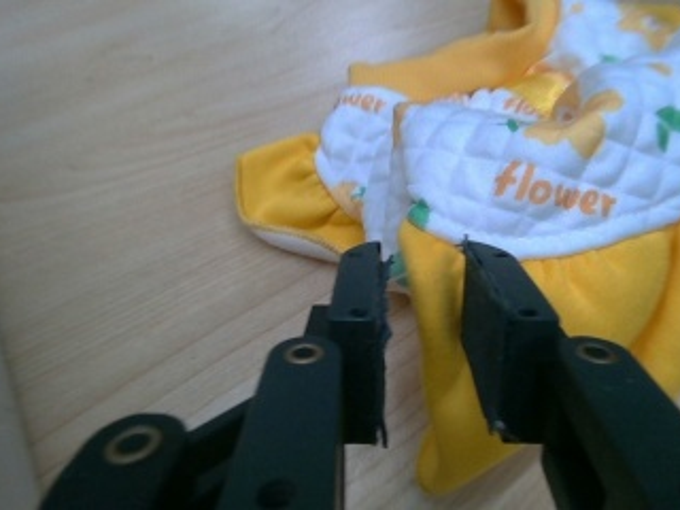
How far from the camera would you say the spot at pixel column 436, row 319 is?
Answer: Roughly 0.106 meters
Please tell me the depth of the point at column 615, row 109 as seen from the camera.
Answer: Roughly 0.116 meters
Tell me how much more distant the point at column 302, row 22 is than the point at column 504, row 268.
Answer: Roughly 0.162 meters
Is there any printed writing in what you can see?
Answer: Yes, there is.
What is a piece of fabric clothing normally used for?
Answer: It is worn to cover the body and keep it warm.
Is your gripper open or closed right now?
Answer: It's open.
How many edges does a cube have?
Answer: A cube has twelve edges.
What's the camera depth reading for the point at column 345, row 22?
Answer: Roughly 0.249 meters
